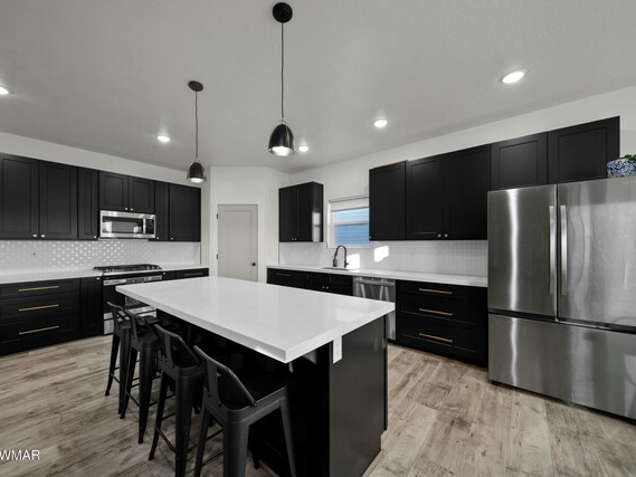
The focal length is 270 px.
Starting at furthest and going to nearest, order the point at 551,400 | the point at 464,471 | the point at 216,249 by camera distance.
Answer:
the point at 216,249
the point at 551,400
the point at 464,471

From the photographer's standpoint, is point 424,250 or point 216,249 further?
point 216,249

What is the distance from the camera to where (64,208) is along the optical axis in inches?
145

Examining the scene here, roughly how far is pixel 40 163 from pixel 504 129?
5991 mm

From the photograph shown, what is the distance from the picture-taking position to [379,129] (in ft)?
11.4

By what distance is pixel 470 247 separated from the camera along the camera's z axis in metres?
3.50

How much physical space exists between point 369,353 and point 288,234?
12.2 ft

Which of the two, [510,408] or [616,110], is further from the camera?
[616,110]

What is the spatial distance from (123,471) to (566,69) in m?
4.38

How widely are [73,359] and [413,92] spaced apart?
4738mm

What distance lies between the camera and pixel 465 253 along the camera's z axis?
3.53 m

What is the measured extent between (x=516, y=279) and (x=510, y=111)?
6.27 feet

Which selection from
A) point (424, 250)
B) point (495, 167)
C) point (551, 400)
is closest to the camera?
point (551, 400)

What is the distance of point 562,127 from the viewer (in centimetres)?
284

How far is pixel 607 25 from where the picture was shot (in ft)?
6.23

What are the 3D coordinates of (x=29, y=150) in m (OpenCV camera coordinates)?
(-4.08, -1.25, 3.60)

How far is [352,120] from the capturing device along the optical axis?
10.6ft

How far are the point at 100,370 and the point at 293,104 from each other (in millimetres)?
3501

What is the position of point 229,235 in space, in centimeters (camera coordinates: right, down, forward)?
(-171, -7, 505)

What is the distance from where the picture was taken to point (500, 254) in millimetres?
2598

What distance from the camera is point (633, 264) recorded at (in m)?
2.09

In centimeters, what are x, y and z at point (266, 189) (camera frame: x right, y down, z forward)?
(-101, -95, 512)

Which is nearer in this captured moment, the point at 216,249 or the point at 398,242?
the point at 398,242
